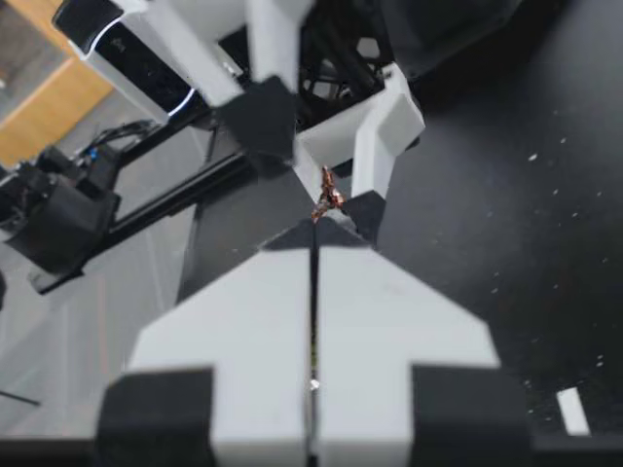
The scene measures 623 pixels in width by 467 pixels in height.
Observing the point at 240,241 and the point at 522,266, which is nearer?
the point at 522,266

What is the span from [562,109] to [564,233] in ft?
0.385

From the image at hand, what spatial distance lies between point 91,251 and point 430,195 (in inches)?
19.96

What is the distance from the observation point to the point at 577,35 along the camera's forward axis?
0.483 m

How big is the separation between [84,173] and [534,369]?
0.696 metres

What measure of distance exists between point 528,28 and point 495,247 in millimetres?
237

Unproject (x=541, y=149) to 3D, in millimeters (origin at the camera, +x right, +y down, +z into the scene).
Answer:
(162, -65, 429)

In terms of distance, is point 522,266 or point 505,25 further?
point 505,25

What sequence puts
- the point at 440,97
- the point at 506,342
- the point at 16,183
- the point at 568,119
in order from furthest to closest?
1. the point at 16,183
2. the point at 440,97
3. the point at 568,119
4. the point at 506,342

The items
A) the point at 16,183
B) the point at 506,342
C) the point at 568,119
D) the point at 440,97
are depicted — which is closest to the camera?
the point at 506,342

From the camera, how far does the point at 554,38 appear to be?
1.633 ft

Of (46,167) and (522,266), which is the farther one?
(46,167)

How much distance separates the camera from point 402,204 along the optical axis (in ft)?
1.577

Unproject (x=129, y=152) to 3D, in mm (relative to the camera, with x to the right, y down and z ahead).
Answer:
(-267, -136, 928)

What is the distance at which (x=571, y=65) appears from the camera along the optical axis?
18.33 inches

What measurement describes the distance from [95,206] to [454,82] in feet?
1.667

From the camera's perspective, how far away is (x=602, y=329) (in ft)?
1.046

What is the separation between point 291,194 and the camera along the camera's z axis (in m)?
0.612

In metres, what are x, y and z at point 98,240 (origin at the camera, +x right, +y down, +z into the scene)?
(-0.270, -0.003, 0.797)

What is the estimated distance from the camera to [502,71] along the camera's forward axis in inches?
20.09

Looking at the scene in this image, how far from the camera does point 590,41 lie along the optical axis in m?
0.471

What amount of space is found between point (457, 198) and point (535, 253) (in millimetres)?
90

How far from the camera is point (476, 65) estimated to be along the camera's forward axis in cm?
53.9
